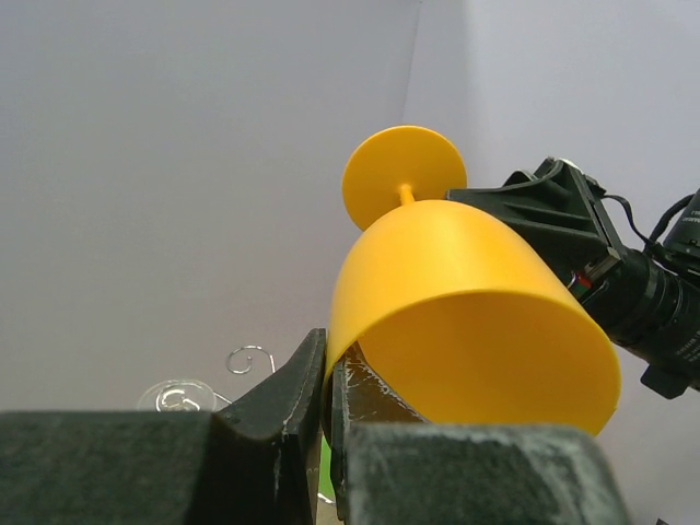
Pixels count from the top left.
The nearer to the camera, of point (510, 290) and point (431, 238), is point (510, 290).
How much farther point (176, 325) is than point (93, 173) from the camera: 18 cm.
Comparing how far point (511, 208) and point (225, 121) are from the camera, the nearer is point (511, 208).
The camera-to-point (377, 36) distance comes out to 90 cm.
